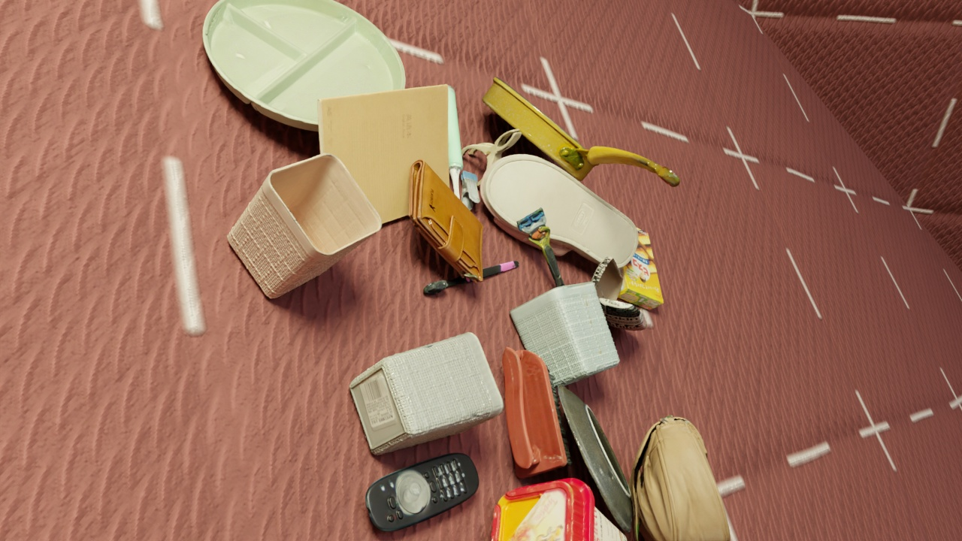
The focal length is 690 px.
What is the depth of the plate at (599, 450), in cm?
79.0
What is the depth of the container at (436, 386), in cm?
68.2
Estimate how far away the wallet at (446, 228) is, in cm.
81.7
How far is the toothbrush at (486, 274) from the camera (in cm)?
86.7
